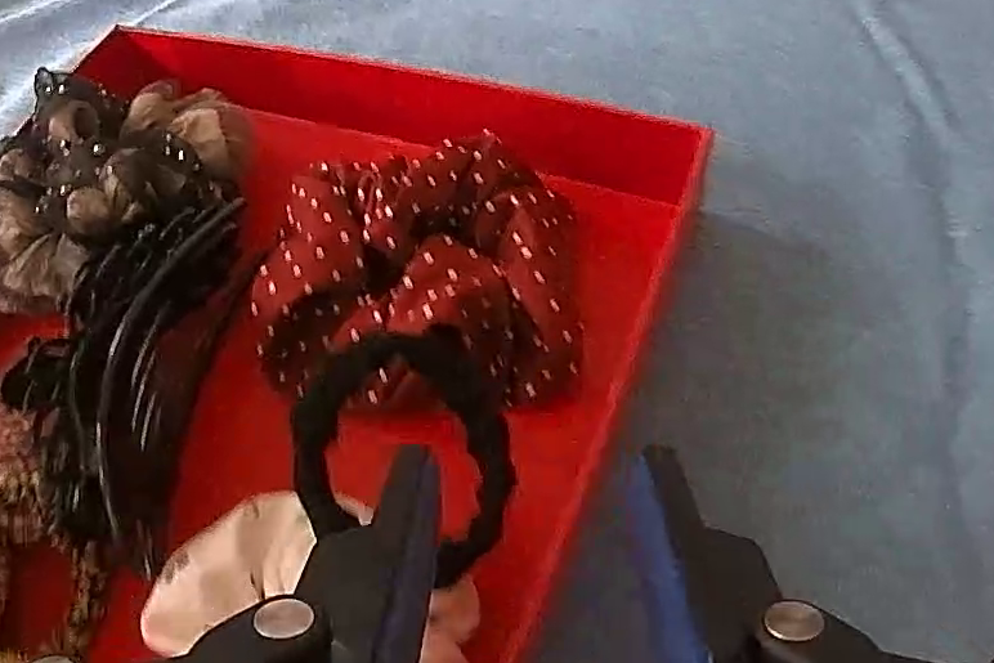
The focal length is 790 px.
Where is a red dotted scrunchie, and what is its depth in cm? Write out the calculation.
Pixel: (403, 247)
Edges: (252, 286), (573, 265)
Size in pixels = √((573 - 252)² + (286 - 265)²) = 322 px
Real size ≈ 8.5 cm
Distance from the camera = focal length × real size / size in pixels = 790 × 8.5 / 322 = 20.9 cm
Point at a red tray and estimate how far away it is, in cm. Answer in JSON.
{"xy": [625, 171], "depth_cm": 23.6}
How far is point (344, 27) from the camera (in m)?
0.315
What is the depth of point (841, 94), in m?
0.265
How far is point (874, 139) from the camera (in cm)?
25.1
